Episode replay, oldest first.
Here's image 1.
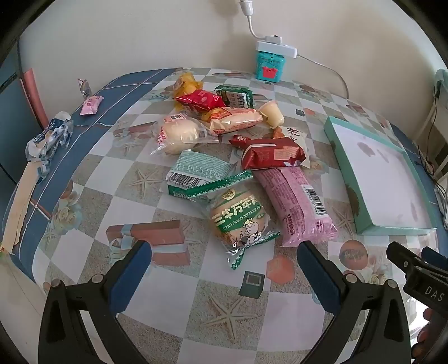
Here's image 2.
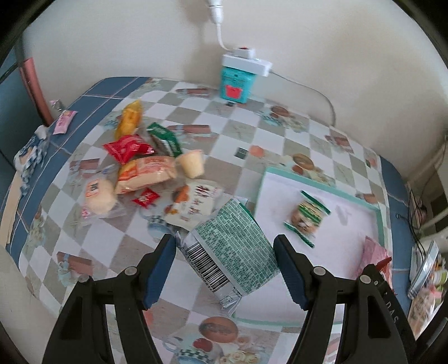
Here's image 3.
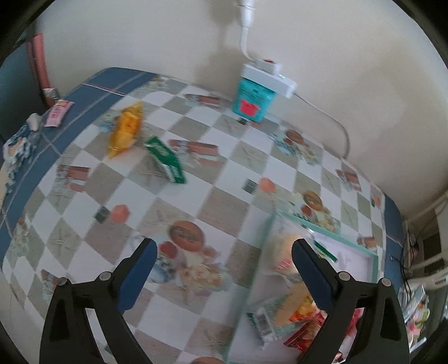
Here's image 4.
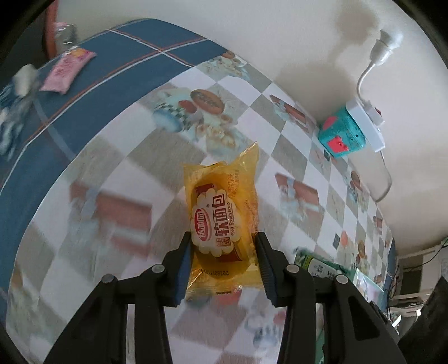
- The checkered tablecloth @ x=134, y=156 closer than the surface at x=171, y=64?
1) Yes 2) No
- 1
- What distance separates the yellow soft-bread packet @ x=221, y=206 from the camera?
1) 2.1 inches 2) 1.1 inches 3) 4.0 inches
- 3
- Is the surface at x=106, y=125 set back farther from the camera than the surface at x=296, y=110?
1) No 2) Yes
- 1
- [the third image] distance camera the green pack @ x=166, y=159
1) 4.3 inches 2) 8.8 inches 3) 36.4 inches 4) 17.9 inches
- 2
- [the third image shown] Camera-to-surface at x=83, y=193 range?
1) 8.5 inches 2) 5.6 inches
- 1
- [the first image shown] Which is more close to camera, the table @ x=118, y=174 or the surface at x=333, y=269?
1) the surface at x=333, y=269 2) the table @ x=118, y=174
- 1
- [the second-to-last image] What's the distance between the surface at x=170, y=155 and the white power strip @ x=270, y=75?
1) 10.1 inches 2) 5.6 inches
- 1
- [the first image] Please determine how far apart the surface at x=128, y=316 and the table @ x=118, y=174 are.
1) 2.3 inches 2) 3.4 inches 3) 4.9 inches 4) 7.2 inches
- 4
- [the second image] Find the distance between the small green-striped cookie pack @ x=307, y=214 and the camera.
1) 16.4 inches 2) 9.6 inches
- 2
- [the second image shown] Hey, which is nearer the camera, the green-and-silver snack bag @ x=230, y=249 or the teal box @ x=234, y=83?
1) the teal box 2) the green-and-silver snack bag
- 2
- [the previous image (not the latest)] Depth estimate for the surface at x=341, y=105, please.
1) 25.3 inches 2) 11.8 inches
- 2
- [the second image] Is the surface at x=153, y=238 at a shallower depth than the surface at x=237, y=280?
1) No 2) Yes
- 1
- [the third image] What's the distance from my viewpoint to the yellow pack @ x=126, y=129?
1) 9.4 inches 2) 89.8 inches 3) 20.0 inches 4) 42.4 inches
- 1
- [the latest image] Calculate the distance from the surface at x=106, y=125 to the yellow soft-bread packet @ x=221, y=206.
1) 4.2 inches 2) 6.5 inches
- 2
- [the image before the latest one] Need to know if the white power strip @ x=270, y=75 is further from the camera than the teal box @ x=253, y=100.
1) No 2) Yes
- 1
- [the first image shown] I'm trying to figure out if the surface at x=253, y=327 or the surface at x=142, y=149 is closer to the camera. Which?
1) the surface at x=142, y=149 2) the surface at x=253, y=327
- 2
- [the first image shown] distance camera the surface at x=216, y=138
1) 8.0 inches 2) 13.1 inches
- 1
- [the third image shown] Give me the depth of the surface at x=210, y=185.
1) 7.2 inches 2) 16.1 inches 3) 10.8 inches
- 3
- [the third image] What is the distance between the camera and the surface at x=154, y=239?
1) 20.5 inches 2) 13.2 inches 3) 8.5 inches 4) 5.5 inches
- 3
